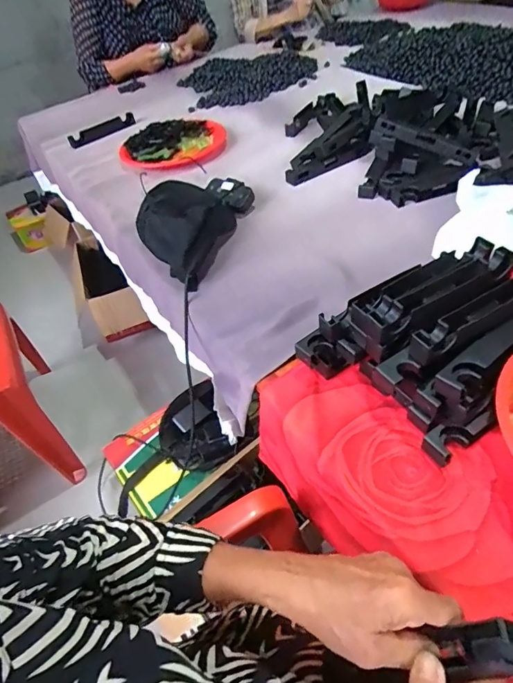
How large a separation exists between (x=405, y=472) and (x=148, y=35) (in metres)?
2.013

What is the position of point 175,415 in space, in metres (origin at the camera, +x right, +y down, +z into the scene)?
(-0.193, 0.177, 1.025)

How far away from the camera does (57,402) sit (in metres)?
1.406

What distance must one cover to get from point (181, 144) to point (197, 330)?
677 millimetres

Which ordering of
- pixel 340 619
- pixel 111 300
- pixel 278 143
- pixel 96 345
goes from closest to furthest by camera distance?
pixel 340 619
pixel 278 143
pixel 111 300
pixel 96 345

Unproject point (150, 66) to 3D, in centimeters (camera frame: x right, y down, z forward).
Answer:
(-40.7, -105.2, 165.3)

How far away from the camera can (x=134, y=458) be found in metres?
0.993

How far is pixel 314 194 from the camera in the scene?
2.788ft

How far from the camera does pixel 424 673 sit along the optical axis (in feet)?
0.885

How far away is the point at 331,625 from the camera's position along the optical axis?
11.05 inches

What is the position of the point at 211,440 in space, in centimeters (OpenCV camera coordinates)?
(-10.0, 22.3, 96.9)

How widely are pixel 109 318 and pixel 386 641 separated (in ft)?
4.010

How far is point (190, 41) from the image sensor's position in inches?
66.05

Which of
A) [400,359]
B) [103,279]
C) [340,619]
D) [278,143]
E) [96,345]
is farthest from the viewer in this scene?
[103,279]

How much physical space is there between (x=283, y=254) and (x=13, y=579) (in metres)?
0.557

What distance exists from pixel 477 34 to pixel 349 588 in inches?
60.57

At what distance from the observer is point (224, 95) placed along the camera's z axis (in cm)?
136.9

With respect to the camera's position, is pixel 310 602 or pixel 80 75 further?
pixel 80 75

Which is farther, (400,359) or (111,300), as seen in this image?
(111,300)

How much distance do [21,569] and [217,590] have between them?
0.434 ft

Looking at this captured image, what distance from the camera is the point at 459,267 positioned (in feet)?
1.613

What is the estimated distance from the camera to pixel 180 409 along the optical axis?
1035 millimetres

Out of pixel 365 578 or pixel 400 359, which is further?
pixel 400 359
